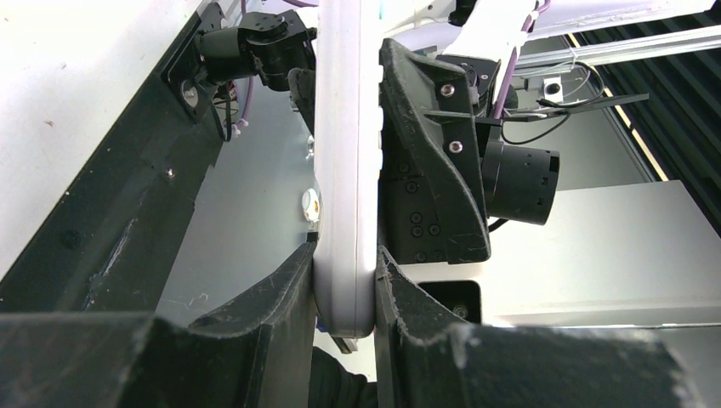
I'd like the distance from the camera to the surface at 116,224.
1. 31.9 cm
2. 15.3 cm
1
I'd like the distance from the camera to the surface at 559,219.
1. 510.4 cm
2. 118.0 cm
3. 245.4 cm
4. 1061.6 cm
3
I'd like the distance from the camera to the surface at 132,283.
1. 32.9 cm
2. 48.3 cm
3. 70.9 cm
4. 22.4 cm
1
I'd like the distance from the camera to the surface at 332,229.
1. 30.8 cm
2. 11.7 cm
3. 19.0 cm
2
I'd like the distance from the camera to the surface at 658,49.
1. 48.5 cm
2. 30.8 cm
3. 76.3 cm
3
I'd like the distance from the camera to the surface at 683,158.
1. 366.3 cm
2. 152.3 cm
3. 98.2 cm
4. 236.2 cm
4
